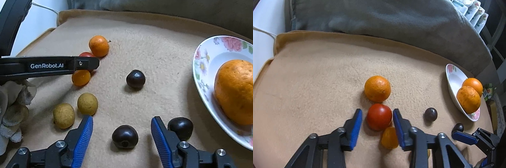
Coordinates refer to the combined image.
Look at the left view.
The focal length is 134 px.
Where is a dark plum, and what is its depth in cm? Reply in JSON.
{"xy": [125, 136], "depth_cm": 11.2}
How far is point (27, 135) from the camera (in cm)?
14.5
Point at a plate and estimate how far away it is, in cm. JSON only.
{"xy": [206, 86], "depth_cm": 12.3}
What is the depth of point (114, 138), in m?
0.116
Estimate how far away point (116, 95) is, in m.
0.165
